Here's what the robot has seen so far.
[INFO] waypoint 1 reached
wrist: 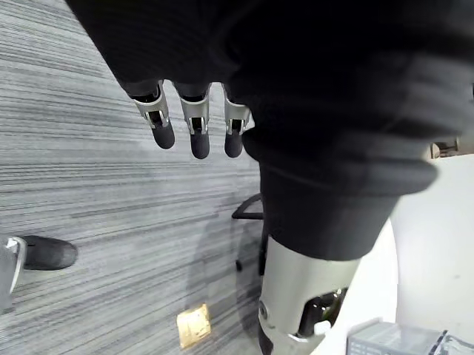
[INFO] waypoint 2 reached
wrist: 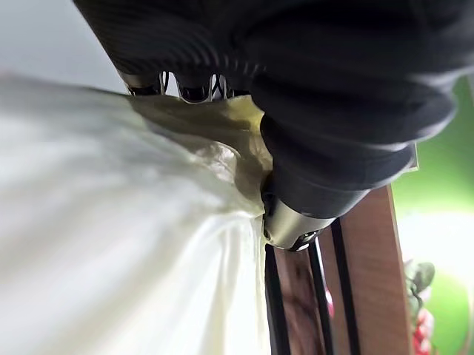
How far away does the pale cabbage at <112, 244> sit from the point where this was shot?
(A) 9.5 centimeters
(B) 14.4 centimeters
A
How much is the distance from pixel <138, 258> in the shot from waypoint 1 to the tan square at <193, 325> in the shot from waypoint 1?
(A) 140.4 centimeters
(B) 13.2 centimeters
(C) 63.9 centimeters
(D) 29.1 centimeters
D
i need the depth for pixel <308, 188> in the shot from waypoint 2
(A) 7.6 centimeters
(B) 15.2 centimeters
A
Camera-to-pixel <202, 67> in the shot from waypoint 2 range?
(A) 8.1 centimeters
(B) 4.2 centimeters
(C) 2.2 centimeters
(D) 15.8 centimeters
A
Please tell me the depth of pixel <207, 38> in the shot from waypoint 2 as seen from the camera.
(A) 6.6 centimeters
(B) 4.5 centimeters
A
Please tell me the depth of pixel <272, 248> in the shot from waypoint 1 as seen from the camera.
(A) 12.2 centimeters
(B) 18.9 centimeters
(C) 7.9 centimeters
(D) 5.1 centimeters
C
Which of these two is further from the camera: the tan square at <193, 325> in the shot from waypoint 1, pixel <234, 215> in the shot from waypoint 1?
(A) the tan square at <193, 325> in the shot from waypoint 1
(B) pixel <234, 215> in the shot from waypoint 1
B
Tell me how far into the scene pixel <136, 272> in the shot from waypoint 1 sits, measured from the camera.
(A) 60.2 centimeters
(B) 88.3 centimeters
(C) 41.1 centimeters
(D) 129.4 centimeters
A
